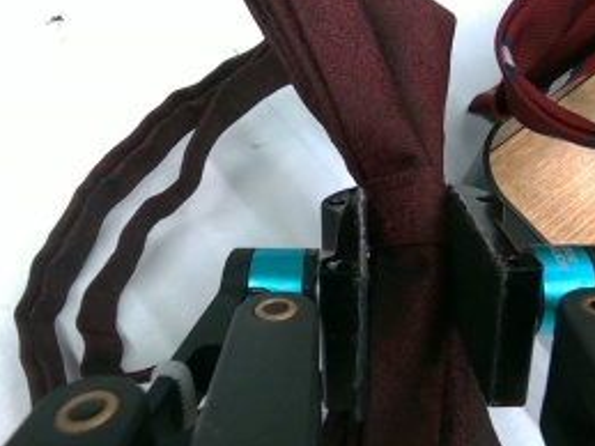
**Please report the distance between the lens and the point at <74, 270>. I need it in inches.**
6.1

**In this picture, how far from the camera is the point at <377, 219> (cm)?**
9.2

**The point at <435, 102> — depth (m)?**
0.098

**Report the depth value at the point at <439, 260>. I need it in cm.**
9.2

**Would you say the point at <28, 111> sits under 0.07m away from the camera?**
no

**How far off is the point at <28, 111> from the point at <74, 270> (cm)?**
5.8

